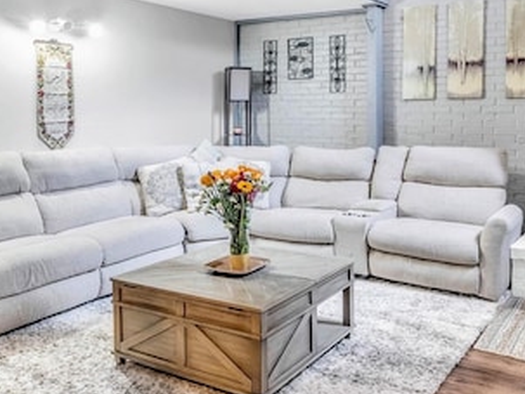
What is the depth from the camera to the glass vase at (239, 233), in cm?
298.2
